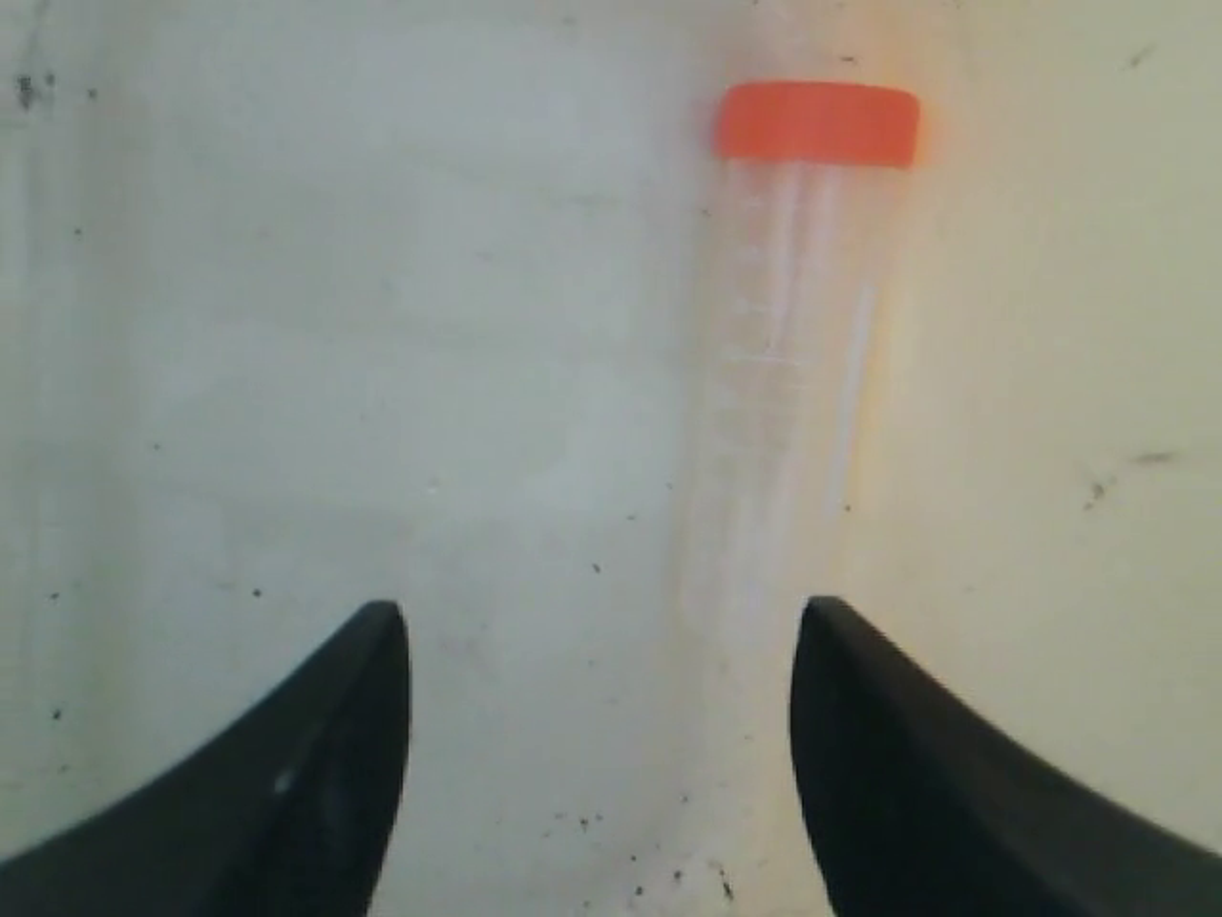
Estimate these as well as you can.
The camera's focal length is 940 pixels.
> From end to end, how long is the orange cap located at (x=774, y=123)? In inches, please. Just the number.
1.4
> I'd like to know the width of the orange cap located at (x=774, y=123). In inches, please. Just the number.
0.5
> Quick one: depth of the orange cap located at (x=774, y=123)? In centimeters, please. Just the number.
16.3
